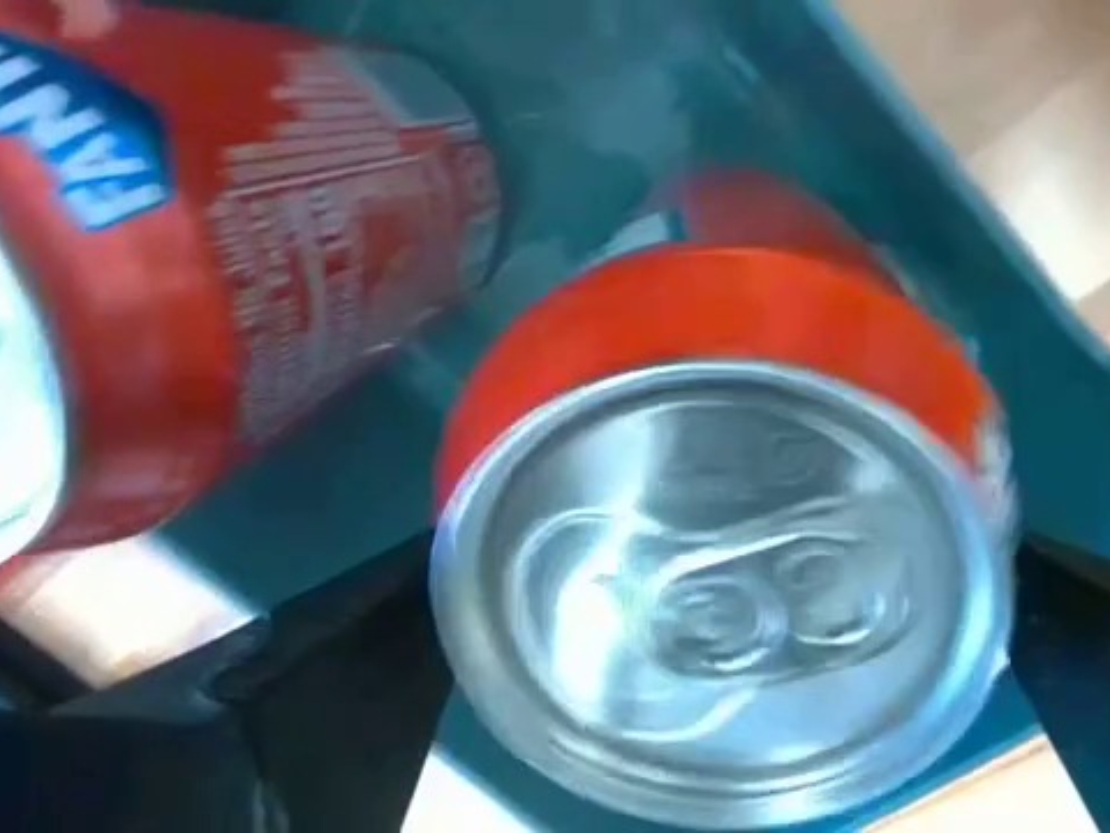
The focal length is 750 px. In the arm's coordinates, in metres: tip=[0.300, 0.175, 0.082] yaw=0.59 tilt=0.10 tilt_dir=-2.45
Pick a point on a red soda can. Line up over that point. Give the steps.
Red soda can: pixel (727, 577)
Where the gripper would land: (735, 554)
Gap right in the picture ≈ 0.000 m
Gap up in the picture ≈ 0.014 m (measured parallel to the ground, though from here the point appears below the landing spot)
Picture right, in the arm's axes = (cos(yaw), sin(yaw)) = (cos(0.59), sin(0.59)) = (0.831, 0.556)
Picture up, in the arm's axes = (-sin(yaw), cos(yaw)) = (-0.556, 0.831)
Move = gap right × picture right + gap up × picture up = 0.000 × (0.831, 0.556) + 0.014 × (-0.556, 0.831) = (-0.008, 0.012) m
Goal = tip + move = (0.300, 0.175) + (-0.008, 0.012) = (0.292, 0.187) m
Distance to move = √((-0.008)² + 0.012²) = 0.014 m
Lined up to begin with (within 0.02 m)? 0.014 < 0.02, so yes
